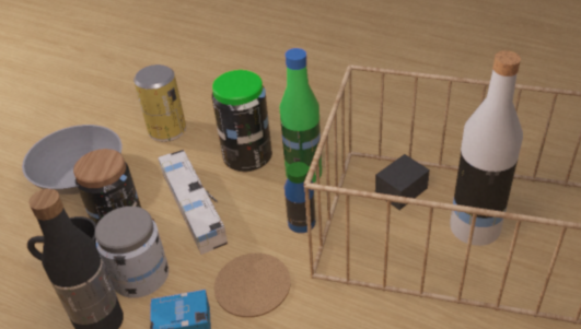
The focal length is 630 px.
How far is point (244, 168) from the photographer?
3.386 ft

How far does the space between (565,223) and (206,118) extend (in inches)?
26.53

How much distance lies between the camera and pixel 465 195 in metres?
0.85

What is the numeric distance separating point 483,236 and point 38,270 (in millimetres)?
628

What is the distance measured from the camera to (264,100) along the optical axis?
97.1 centimetres

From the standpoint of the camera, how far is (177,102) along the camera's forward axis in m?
1.08

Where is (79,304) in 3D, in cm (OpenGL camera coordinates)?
(-24.8, -16.5, -78.0)

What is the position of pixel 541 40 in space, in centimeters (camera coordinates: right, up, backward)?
(52.9, 26.1, -127.8)

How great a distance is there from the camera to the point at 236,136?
984 millimetres

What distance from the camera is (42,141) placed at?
1061 millimetres

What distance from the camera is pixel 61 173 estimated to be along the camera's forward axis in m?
1.07

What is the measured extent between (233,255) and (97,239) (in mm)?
192

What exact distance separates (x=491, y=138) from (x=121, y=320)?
530 mm

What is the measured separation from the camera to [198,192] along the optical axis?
96.2 centimetres

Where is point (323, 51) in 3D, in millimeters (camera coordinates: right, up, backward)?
(68, 233, -1292)

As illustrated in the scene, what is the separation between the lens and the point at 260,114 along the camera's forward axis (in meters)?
0.97
